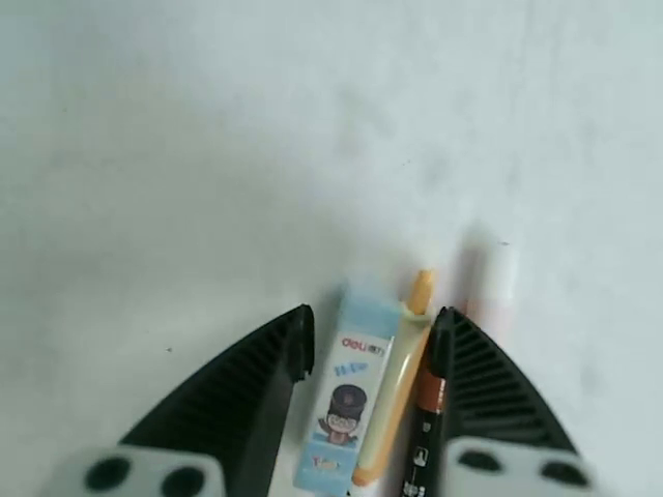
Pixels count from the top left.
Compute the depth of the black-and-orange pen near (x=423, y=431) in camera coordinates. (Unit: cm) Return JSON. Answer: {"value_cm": 15.0}
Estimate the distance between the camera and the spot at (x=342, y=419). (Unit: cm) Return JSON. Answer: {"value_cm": 13.9}
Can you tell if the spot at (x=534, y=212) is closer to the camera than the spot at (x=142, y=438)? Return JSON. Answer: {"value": false}
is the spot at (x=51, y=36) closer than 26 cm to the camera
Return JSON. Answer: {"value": true}
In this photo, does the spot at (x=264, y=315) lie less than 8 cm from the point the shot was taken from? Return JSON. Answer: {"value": false}
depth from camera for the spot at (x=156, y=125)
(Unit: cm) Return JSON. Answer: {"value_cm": 13.5}
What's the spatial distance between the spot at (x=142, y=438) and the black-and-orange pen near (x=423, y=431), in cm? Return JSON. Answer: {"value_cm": 9.7}
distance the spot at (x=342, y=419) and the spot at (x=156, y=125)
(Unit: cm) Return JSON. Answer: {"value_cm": 10.2}
